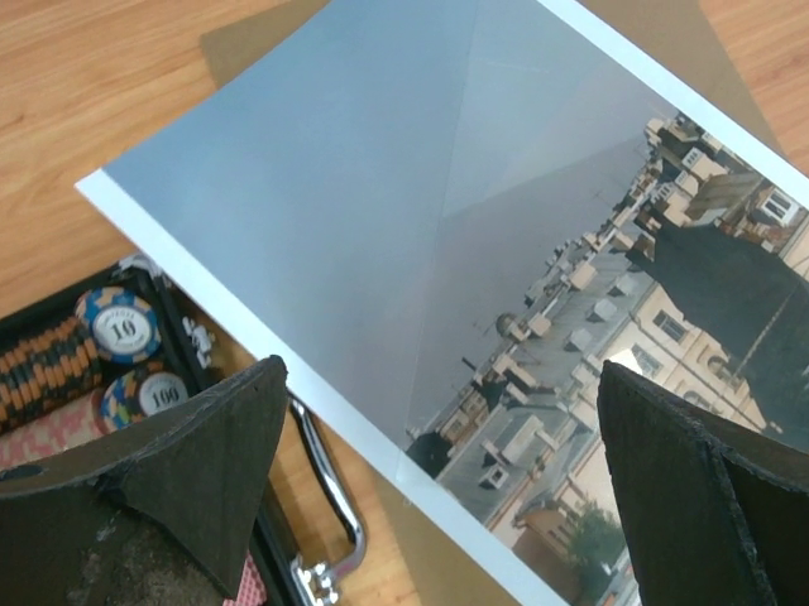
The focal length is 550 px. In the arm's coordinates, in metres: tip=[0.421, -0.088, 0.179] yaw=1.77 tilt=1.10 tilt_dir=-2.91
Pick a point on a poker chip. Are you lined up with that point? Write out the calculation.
Poker chip: at (116, 314)
Where the gripper would land, going straight down: (452, 401)
Offset right in the picture ≈ -0.180 m
Offset up in the picture ≈ 0.042 m
Picture right, in the arm's axes = (cos(yaw), sin(yaw)) = (cos(1.77), sin(1.77)) = (-0.198, 0.980)
Picture up, in the arm's axes = (-sin(yaw), cos(yaw)) = (-0.980, -0.198)
Move = offset right × picture right + offset up × picture up = -0.180 × (-0.198, 0.980) + 0.042 × (-0.980, -0.198) = (-0.006, -0.185) m
Goal = tip + move = (0.421, -0.088) + (-0.006, -0.185) = (0.415, -0.273) m
Distance to move = √((-0.006)² + (-0.185)²) = 0.185 m
Lined up (within 0.02 m)? 0.185 ≥ 0.02, so no
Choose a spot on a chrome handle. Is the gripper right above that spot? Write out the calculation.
Chrome handle: at (317, 580)
Where the gripper would land, going straight down: (452, 401)
Offset right in the picture ≈ -0.066 m
Offset up in the picture ≈ -0.090 m
Picture right, in the arm's axes = (cos(yaw), sin(yaw)) = (cos(1.77), sin(1.77)) = (-0.198, 0.980)
Picture up, in the arm's axes = (-sin(yaw), cos(yaw)) = (-0.980, -0.198)
Move = offset right × picture right + offset up × picture up = -0.066 × (-0.198, 0.980) + (-0.090) × (-0.980, -0.198) = (0.101, -0.047) m
Goal = tip + move = (0.421, -0.088) + (0.101, -0.047) = (0.522, -0.135) m
Distance to move = √(0.101² + (-0.047)²) = 0.111 m
Lined up (within 0.02 m)? 0.111 ≥ 0.02, so no
